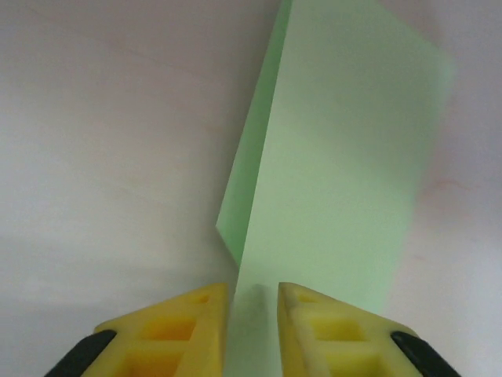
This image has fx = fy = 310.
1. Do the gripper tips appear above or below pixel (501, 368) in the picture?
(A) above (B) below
A
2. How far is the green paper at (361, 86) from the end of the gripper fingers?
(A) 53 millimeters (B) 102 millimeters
B
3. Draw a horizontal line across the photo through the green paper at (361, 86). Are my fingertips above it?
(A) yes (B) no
B
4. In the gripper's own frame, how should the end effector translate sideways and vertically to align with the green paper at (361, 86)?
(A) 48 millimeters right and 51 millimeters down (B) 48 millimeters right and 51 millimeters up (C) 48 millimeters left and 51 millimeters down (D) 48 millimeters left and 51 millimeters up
B
